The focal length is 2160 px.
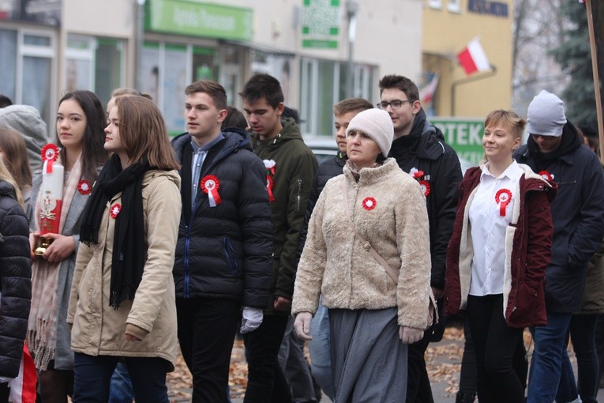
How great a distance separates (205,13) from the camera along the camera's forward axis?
5017cm

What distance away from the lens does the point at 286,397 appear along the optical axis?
545 inches

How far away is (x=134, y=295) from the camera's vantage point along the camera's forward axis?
33.9 feet

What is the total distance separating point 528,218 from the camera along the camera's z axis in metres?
12.1

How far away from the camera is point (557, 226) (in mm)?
13448

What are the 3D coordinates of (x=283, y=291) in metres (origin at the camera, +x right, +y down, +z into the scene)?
(-0.11, 0.55, 13.04)

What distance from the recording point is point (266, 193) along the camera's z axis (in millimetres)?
12014

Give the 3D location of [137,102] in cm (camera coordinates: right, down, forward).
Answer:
(-81, -49, 1073)

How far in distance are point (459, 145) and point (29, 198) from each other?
63.0 feet

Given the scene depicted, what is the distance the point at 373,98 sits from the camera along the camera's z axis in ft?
220

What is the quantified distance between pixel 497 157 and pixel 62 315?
8.93ft

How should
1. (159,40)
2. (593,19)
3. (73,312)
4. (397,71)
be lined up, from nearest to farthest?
(73,312)
(593,19)
(159,40)
(397,71)

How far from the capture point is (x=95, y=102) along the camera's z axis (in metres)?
11.9

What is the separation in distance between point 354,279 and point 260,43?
44.2m

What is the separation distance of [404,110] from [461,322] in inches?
418

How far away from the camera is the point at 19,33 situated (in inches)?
1660

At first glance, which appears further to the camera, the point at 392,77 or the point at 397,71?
the point at 397,71

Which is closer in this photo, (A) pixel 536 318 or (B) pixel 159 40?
(A) pixel 536 318

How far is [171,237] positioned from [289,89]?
47932 millimetres

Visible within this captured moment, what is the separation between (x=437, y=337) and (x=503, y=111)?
4.69ft

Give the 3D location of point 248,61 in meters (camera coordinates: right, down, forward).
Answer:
(-1.35, -3.51, 54.24)

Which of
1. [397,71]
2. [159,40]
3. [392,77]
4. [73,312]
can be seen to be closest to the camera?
[73,312]
